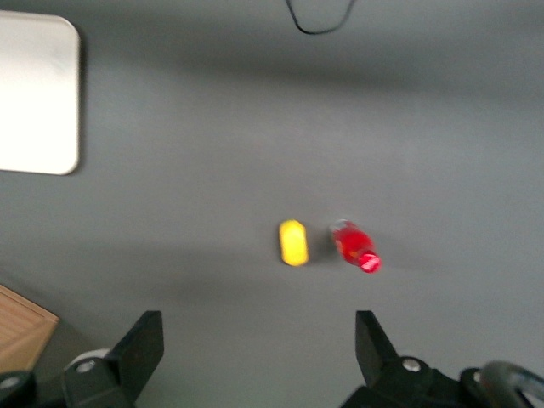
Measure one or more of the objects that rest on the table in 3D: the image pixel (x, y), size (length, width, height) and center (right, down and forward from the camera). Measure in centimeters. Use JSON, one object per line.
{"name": "red bottle", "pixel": [354, 245], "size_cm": [4.2, 4.1, 18.5], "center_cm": [12.0, 5.5, 50.6]}
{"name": "yellow block", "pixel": [291, 233], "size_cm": [7.8, 4.5, 4.8], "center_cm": [3.7, 6.5, 57.7]}

